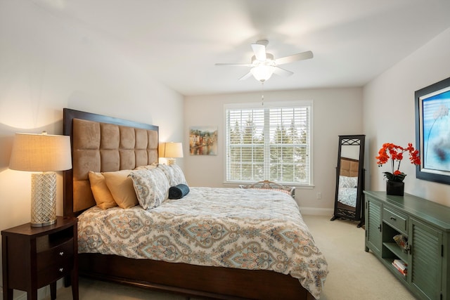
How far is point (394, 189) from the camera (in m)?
2.758
